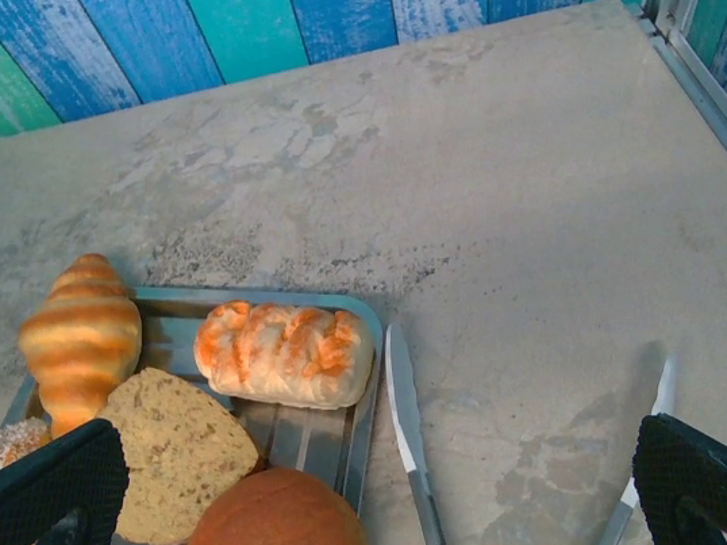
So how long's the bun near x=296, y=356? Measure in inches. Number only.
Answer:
4.4
